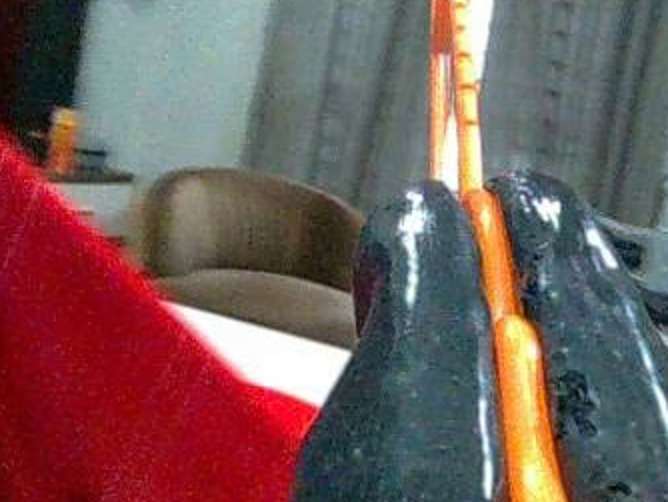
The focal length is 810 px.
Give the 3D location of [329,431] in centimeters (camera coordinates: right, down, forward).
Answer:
(0.0, 1.4, 6.4)

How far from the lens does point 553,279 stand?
0.070 meters

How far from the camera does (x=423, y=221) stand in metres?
0.080

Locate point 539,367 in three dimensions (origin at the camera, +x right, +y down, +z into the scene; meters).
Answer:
(0.016, 0.009, 0.064)

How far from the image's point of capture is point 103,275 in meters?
0.365

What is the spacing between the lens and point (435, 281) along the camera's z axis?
0.072 meters

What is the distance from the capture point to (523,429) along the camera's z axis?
0.198ft

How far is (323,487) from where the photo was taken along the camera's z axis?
60 millimetres

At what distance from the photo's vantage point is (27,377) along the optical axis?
373 mm

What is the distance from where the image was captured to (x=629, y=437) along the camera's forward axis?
57 mm

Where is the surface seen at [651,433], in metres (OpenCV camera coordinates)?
(0.023, 0.013, 0.057)

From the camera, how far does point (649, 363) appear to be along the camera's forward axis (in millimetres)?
62
